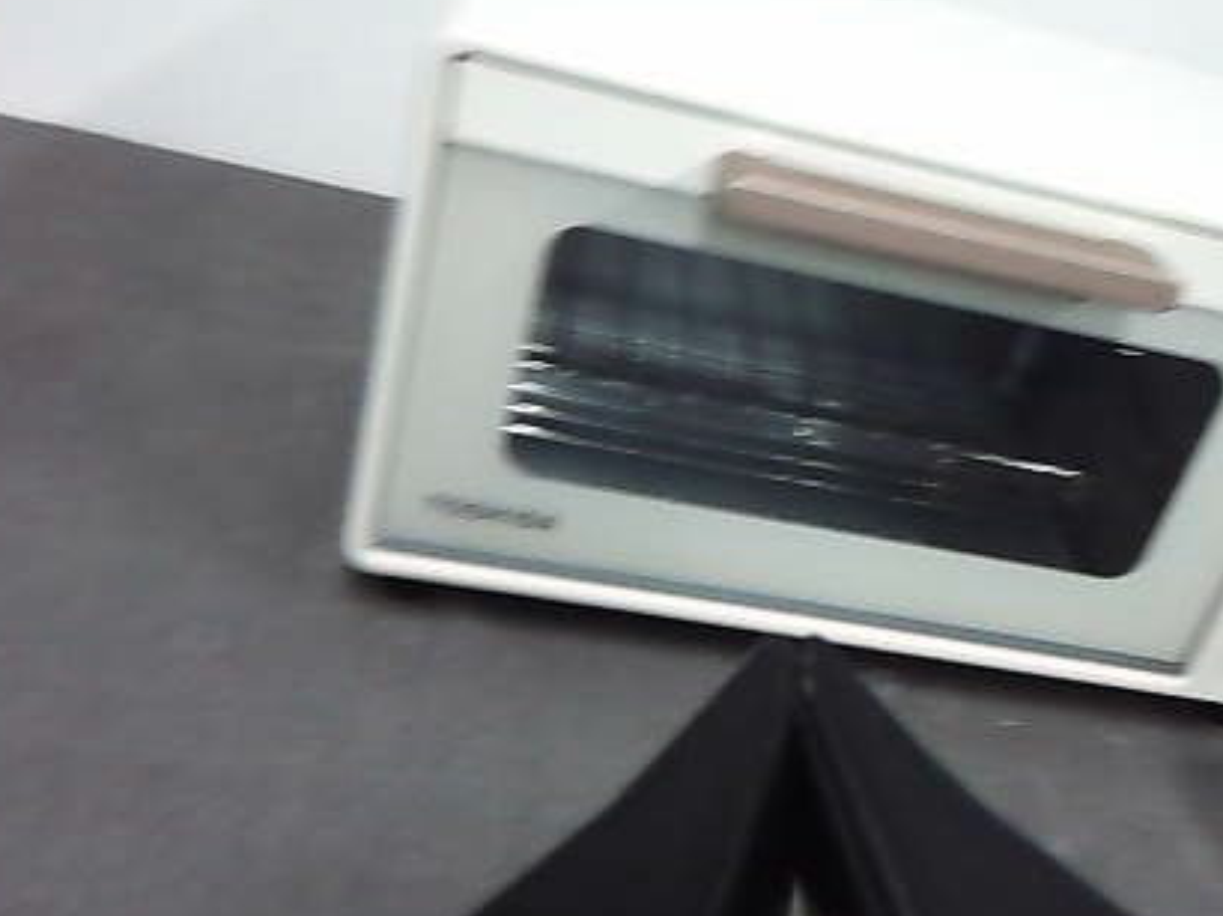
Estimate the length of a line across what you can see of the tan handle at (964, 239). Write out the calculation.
True size: about 13.4 cm
Opposite edges: (716, 181), (1181, 291)
Size in the image = sqrt((1181 - 716)^2 + (291 - 181)^2) = 478 px
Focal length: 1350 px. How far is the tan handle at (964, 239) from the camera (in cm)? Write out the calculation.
Distance = focal length * true size / size in the image = 1350 * 13.4 / 478 = 37.8 cm
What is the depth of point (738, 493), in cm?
43.8
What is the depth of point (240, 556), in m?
0.46
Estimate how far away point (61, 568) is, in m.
0.43
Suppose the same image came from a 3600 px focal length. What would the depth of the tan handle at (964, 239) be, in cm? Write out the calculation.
Distance = focal length * true size / size in the image = 3600 * 13.4 / 478 = 100.9 cm
